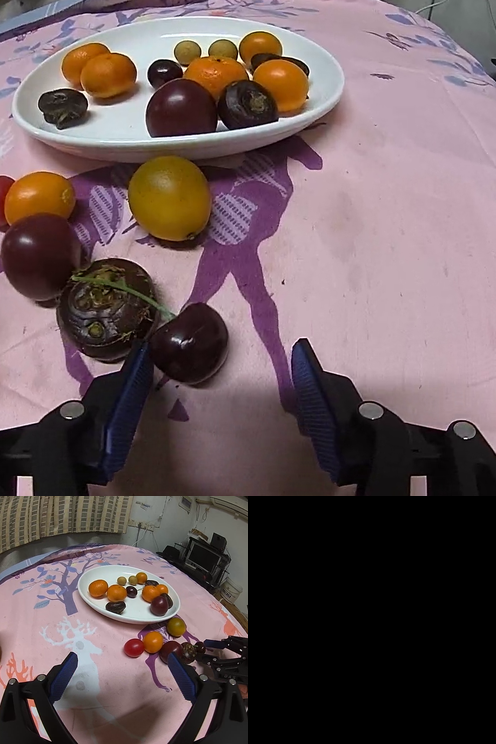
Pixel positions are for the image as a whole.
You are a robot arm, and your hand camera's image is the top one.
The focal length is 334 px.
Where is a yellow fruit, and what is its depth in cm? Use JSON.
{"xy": [170, 197], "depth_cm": 13.7}
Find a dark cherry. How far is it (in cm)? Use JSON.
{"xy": [190, 351], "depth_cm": 10.6}
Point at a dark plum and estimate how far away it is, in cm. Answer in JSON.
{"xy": [39, 255], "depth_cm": 11.9}
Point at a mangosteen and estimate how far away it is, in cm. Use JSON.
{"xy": [109, 316], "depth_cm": 11.3}
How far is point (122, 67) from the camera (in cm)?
20.6
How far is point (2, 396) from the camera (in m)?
0.111
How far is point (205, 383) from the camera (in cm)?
11.9
